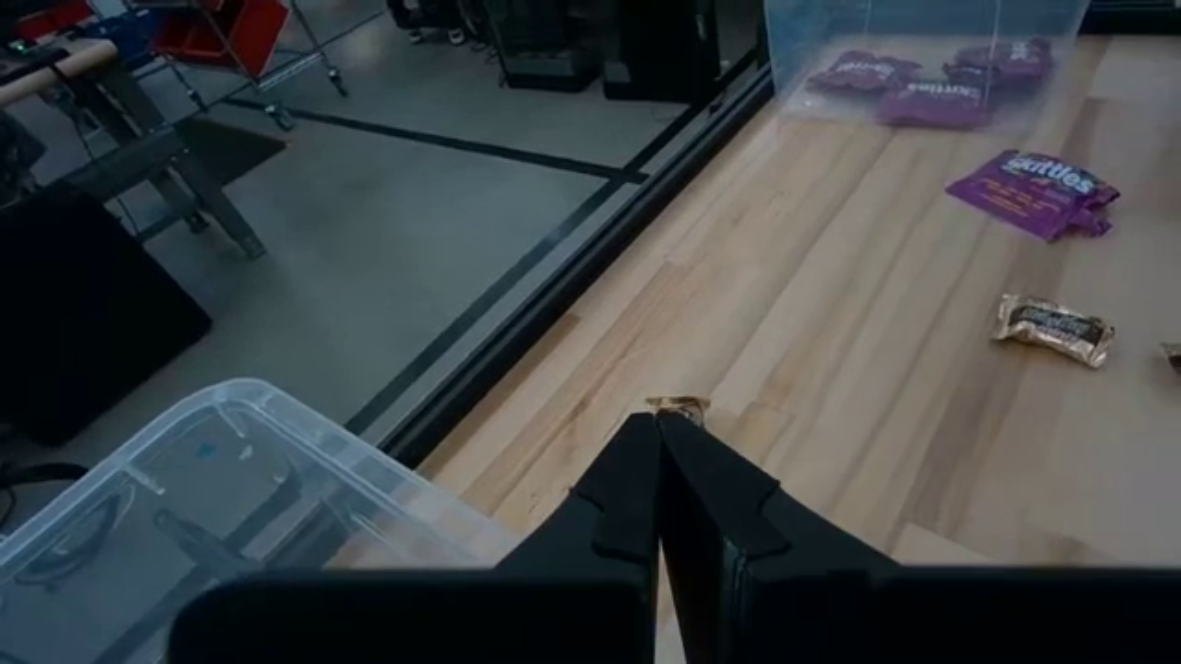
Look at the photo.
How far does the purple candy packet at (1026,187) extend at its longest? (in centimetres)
8.9 cm

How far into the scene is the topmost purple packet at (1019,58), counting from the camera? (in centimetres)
42.6 cm

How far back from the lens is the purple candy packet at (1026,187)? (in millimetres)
398 mm

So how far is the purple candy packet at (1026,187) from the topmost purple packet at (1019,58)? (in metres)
0.105 m

